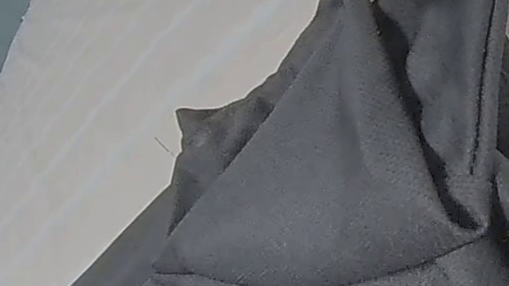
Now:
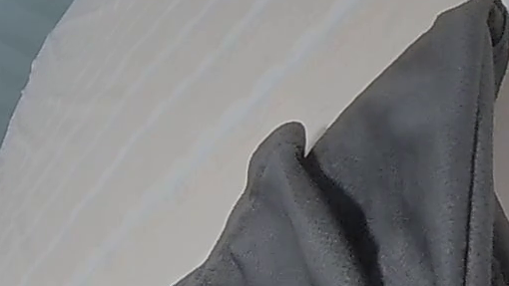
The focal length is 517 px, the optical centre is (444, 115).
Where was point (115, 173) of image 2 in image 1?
[135, 77]
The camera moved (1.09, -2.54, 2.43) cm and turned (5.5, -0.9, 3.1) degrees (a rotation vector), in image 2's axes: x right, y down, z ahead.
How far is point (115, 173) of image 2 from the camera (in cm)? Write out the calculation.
Same point in image 1: (135, 77)
Lens distortion: too large to triangulate
Depth: about 34.8 cm
